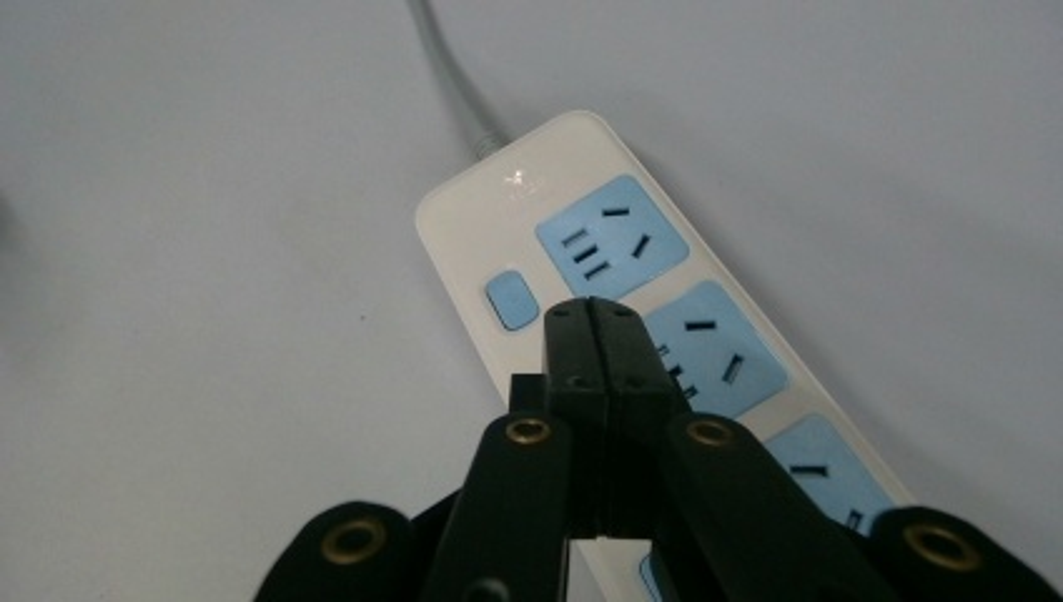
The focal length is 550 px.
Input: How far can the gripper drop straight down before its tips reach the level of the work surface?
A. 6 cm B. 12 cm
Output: A
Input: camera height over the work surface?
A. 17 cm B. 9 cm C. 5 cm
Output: A
